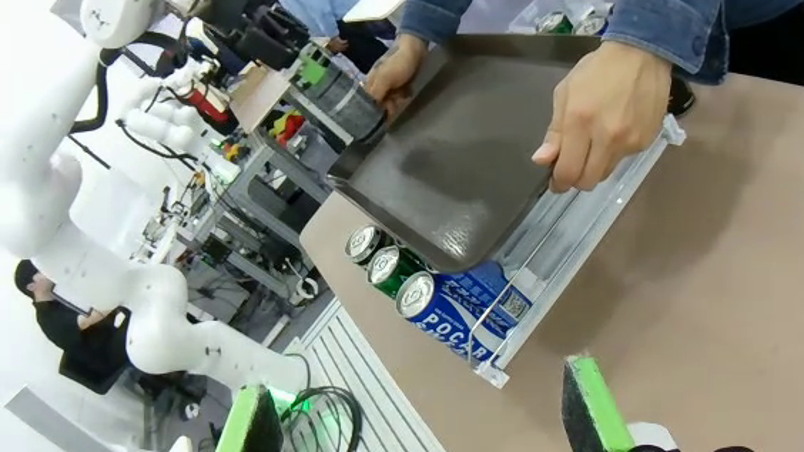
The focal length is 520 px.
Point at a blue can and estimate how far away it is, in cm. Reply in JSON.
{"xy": [505, 315], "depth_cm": 55.9}
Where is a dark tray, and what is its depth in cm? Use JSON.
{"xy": [451, 180], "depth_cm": 57.8}
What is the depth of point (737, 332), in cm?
42.5
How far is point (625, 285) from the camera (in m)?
0.538
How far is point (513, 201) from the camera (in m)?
0.495
